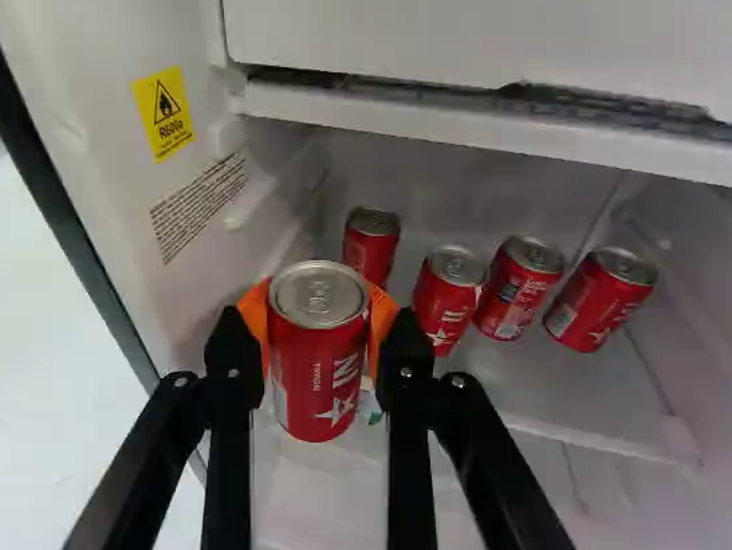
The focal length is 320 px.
3D distance between the yellow label at pixel [158, 93] and the white fridge at pixel [490, 74]: 5.4 inches
longest extent of the red can at pixel [612, 282]: 4.3 inches
